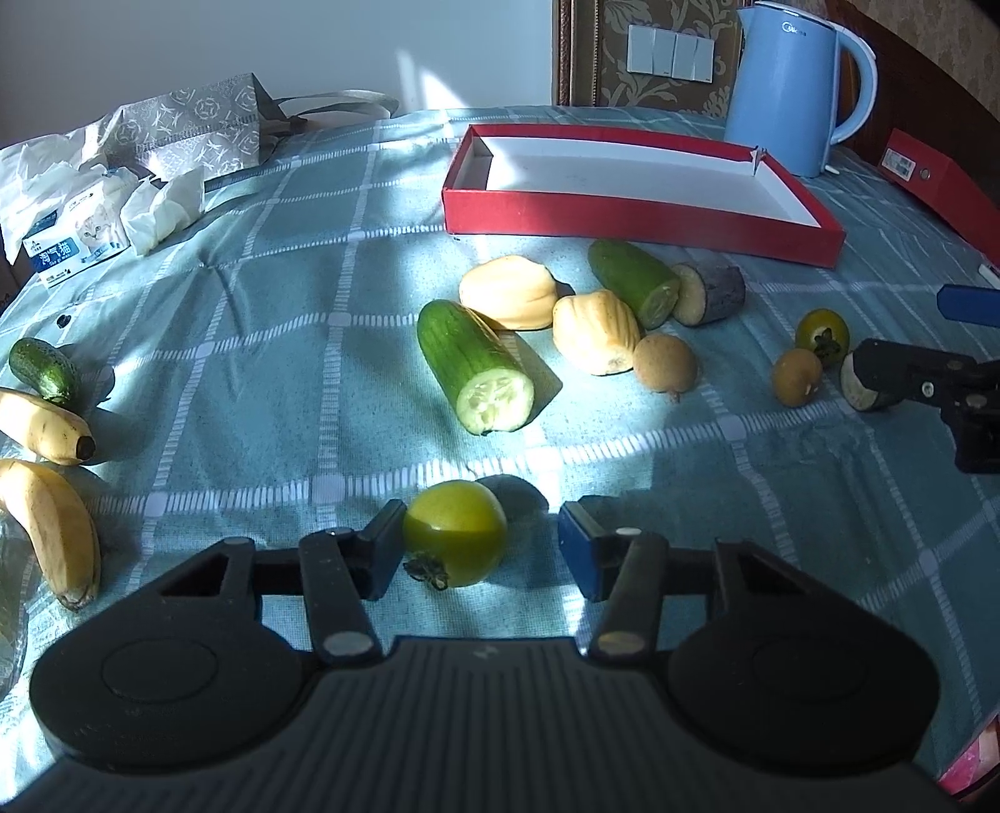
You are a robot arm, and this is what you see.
Measuring distance in pixels from the image's bottom edge, which of the blue kettle or the green tomato seen at <456, 523> is farther? the blue kettle
Using clock directions with 12 straight ahead, is the blue kettle nearer 9 o'clock or 3 o'clock for someone behind the camera facing the same way? 3 o'clock
Pushing the blue kettle from its left side in the image, would it travel toward the edge or the middle of the photo? the edge
Turn the image a quarter turn counterclockwise. Which of the green tomato seen at <456, 523> or the blue kettle would then be further right? the green tomato
Is the sign of range_to(the blue kettle) minus range_to(the green tomato seen at <456, 523>) negative or positive? positive
